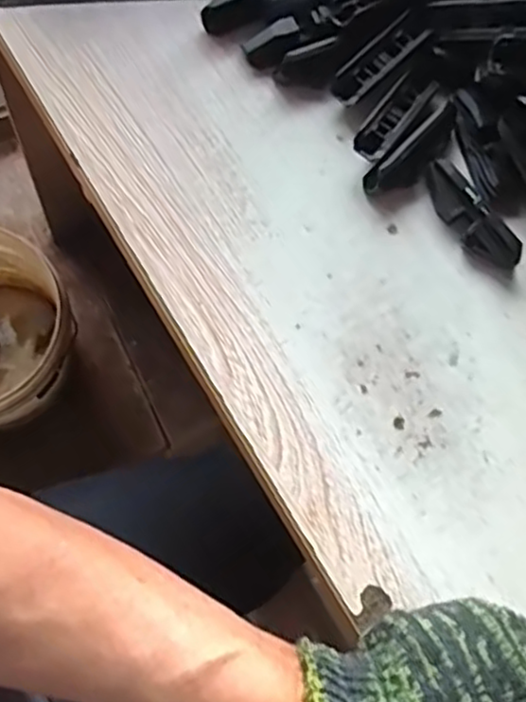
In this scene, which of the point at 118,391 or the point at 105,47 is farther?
the point at 118,391

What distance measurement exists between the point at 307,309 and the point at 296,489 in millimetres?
99

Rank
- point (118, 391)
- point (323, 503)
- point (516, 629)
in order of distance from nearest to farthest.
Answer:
point (516, 629) < point (323, 503) < point (118, 391)

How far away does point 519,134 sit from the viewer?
1.348ft

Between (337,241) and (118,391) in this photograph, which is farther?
(118,391)

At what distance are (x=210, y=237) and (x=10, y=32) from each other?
0.600ft

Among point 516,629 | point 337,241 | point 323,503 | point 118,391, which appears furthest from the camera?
point 118,391

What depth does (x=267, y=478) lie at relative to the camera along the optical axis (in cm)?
37.6

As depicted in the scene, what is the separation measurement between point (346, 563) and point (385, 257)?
172mm

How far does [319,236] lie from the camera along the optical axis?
1.370ft

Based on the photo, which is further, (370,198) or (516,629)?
(370,198)

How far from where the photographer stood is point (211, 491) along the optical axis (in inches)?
23.63

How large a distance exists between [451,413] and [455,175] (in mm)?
135

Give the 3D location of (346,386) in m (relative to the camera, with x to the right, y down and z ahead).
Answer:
(0.045, 0.019, 0.395)

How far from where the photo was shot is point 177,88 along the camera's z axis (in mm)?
437

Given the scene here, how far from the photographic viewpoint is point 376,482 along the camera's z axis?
0.383 m

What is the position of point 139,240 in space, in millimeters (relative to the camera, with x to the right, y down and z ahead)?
(-72, -64, 406)

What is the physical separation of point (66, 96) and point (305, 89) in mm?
147

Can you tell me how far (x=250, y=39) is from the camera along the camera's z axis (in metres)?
0.432

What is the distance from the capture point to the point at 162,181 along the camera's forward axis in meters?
0.412

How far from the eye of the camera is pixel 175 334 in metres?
0.395

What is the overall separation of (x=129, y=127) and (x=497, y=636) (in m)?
0.325

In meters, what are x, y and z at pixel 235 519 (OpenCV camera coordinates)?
(-0.024, 0.140, 0.597)
